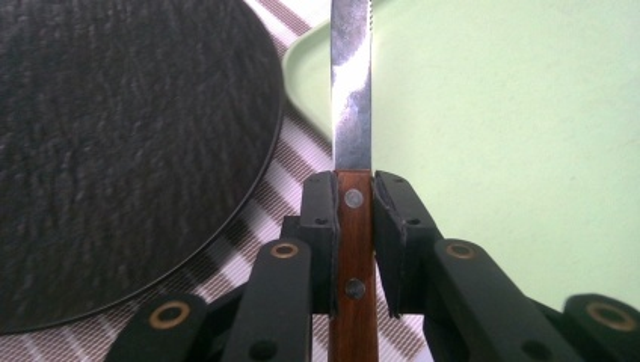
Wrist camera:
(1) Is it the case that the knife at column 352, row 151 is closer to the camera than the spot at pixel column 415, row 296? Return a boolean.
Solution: false
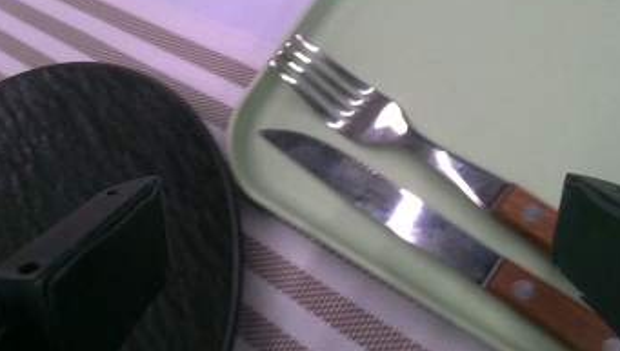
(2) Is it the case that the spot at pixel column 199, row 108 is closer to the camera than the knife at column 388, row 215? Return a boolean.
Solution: false
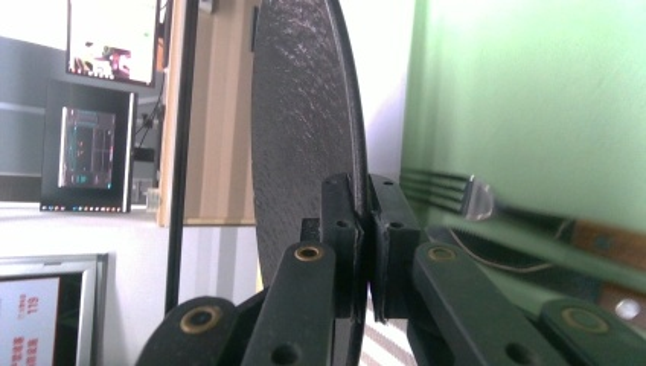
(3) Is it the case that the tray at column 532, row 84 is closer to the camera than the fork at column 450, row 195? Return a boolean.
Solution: true
